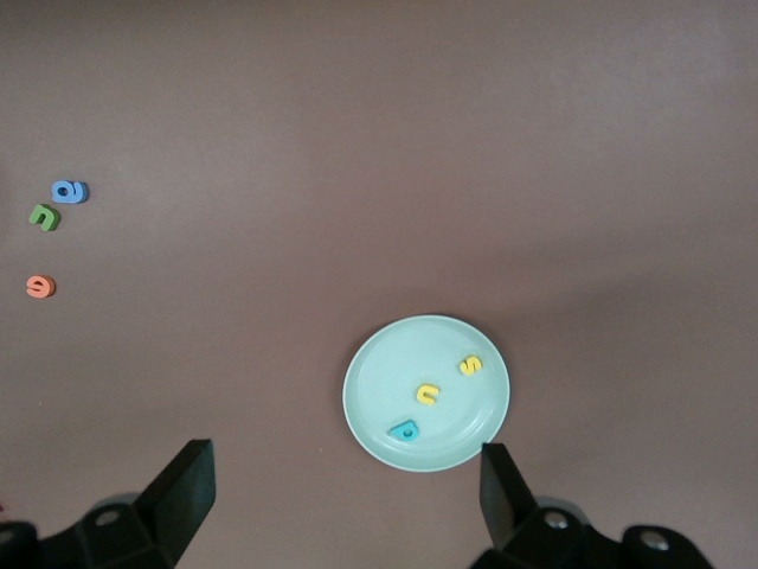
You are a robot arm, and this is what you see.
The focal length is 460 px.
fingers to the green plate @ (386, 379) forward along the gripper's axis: 38.2 cm
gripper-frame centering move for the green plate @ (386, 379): right by 2.0 cm, then down by 9.8 cm
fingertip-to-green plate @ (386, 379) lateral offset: right by 2.0 cm
